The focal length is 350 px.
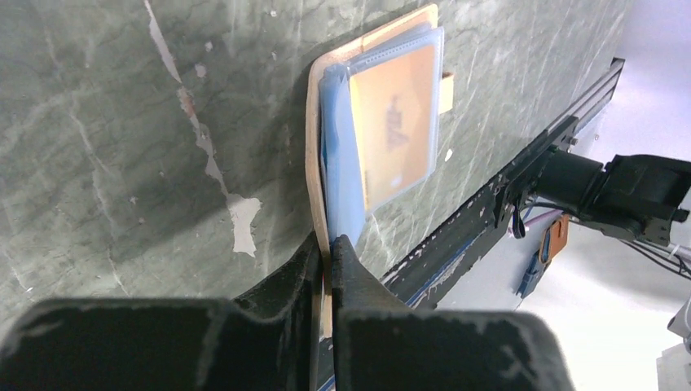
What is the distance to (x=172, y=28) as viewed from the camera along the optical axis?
112 millimetres

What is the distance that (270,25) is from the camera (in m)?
0.135

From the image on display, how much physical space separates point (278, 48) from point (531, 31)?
250 mm

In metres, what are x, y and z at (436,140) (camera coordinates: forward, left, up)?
(0.239, -0.062, 0.039)

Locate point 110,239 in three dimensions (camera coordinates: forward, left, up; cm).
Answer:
(12.6, 8.5, -1.5)

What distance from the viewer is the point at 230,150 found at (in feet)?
0.474

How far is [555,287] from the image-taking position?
921 millimetres

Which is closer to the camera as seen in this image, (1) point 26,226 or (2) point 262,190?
(1) point 26,226

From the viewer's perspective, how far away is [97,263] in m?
0.126

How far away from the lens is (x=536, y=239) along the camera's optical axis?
2.142 feet

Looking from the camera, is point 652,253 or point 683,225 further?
point 652,253

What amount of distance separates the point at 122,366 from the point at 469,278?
465mm

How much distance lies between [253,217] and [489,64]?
211mm

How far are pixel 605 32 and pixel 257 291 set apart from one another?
537mm

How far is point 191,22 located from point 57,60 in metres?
0.040

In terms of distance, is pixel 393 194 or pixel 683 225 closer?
pixel 393 194

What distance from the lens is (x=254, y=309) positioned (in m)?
0.072

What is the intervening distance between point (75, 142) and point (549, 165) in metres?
0.454

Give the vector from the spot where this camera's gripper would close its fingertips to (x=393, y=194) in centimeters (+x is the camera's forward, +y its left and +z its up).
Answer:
(8.1, -3.8, 2.0)

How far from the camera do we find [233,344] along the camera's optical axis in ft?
0.123

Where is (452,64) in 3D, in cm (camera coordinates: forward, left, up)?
(23.0, -7.1, 8.7)

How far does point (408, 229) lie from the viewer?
283 millimetres

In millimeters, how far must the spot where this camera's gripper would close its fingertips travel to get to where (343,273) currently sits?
52

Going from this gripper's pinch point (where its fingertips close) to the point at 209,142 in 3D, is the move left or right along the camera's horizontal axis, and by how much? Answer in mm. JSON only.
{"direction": "left", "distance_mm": 47}

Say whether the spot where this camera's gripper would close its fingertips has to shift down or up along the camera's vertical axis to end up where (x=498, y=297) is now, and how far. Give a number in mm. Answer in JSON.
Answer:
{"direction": "down", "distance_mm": 164}

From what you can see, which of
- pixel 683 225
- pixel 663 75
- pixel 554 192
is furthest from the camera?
pixel 663 75

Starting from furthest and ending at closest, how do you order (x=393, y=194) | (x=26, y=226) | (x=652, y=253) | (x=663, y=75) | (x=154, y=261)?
(x=652, y=253), (x=663, y=75), (x=393, y=194), (x=154, y=261), (x=26, y=226)
